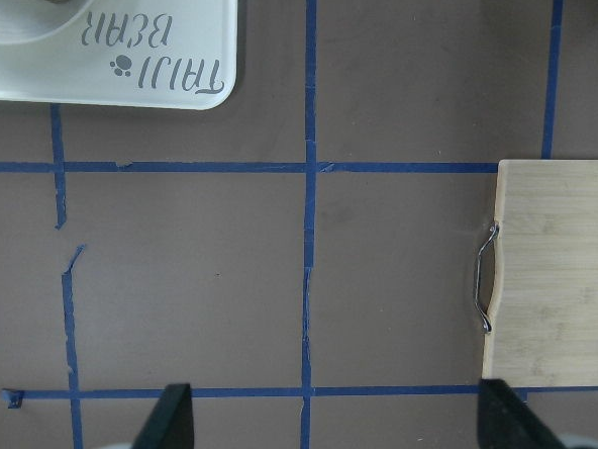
Operator: I'd like the distance from the camera to the surface at (x=493, y=395).
A. 7 centimeters B. 2 centimeters C. 13 centimeters D. 3 centimeters
Robot: C
Operator: I need to know if the surface at (x=113, y=287) is closer than 100 centimeters to the camera.
A. Yes B. No
Robot: A
Operator: How far is the surface at (x=289, y=45) from where the picture was taken?
A. 29 centimeters B. 19 centimeters C. 44 centimeters D. 68 centimeters
Robot: C
Operator: I want to know how far the surface at (x=289, y=45) is from the surface at (x=241, y=182).
A. 27 centimeters B. 14 centimeters
Robot: B
Operator: does the camera sit more than 22 centimeters from the surface at (x=146, y=94)
A. No B. Yes
Robot: B
